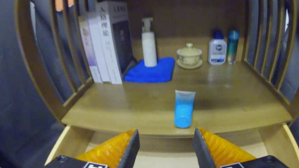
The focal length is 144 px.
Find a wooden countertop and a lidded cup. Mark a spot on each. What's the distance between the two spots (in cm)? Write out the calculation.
Wooden countertop: at (237, 104), depth ≈ 29.2 cm
Lidded cup: at (189, 56), depth ≈ 44.3 cm
Difference across the image ≈ 17.0 cm
Depth difference = 44.3 - 29.2 = 15.1 cm
Straight-line distance = √(difference across the image² + depth difference²) = √(17.0² + 15.1²) = 22.7 cm
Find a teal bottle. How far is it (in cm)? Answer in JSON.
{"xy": [233, 45], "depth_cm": 47.4}
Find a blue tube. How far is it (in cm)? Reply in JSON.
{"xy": [184, 109], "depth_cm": 25.5}
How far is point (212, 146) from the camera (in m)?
0.106
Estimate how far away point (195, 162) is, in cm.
26.9
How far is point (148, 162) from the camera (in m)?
0.275
